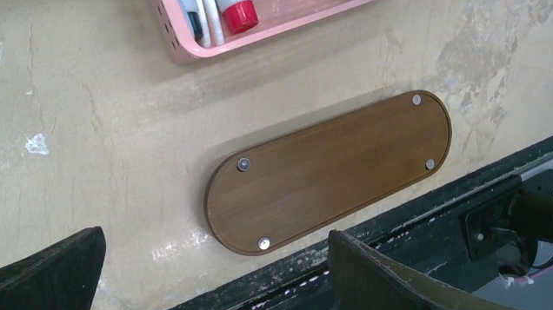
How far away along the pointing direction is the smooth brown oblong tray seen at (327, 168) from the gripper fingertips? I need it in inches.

6.9 inches

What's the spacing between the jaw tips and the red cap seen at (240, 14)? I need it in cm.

23.8 centimetres

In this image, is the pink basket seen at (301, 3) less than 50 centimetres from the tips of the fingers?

Yes

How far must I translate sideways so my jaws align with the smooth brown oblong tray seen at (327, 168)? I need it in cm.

10.1 centimetres right

